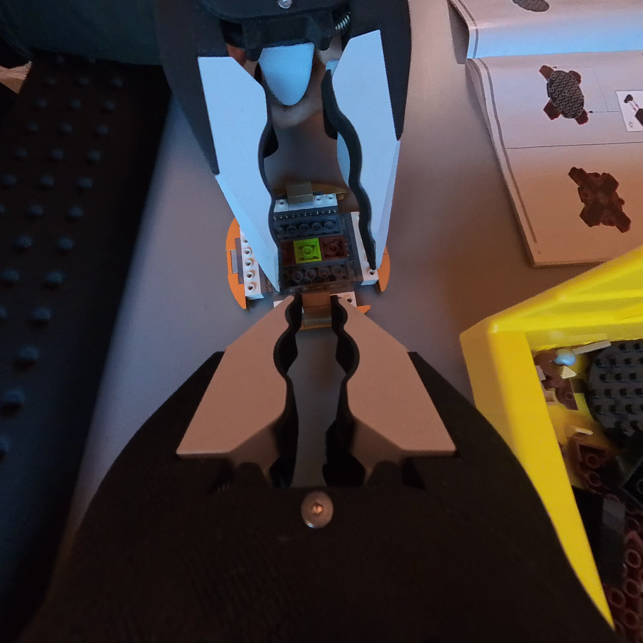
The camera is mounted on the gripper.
sensor-to-point (231, 19) distance = 10 centimetres.
straight-line distance the instruction booklet at (556, 156) to the lego model at (309, 250) = 20 centimetres.
the lego model at (309, 250) range from camera = 17 centimetres.
